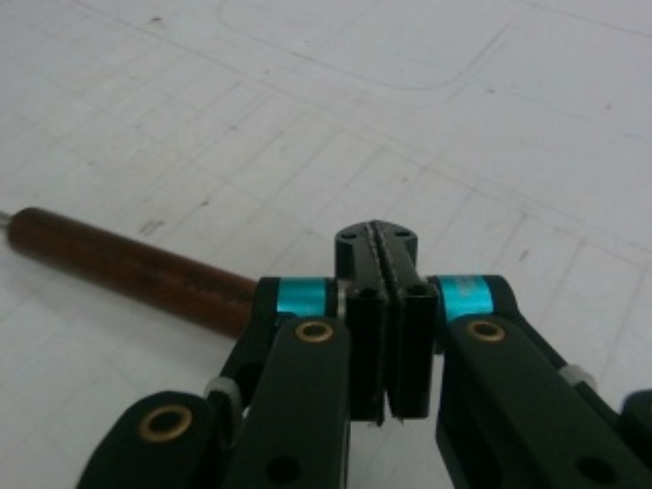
[request] What is the depth value of the point at <538, 98>?
(A) 18 centimeters
(B) 78 centimeters
(C) 38 centimeters
[reply] (A) 18 centimeters
[request] From this vantage point, how far off is the point at <606, 29>?
(A) 21 centimeters
(B) 11 centimeters
[reply] (A) 21 centimeters
[request] please estimate depth for the point at <408, 410>
(A) 7 centimeters
(B) 14 centimeters
(C) 2 centimeters
(D) 4 centimeters
[reply] (A) 7 centimeters
[request] How far back from the lens is the point at <373, 127>?
(A) 31 centimeters
(B) 18 centimeters
[reply] (B) 18 centimeters
[request] I want to know how far the point at <640, 263> is from the camera.
(A) 20 centimeters
(B) 29 centimeters
(C) 14 centimeters
(D) 9 centimeters
[reply] (C) 14 centimeters
[request] Report the point-to-point distance between the point at <640, 263> and the point at <483, 345>.
(A) 19 centimeters
(B) 11 centimeters
(C) 35 centimeters
[reply] (B) 11 centimeters
[request] The point at <483, 345> is less than 2.8 centimeters from camera, true?
(A) No
(B) Yes
[reply] (A) No
[request] How far apart, point to point, are the point at <538, 98> and the point at <373, 127>?
(A) 3 centimeters
(B) 7 centimeters
[reply] (B) 7 centimeters
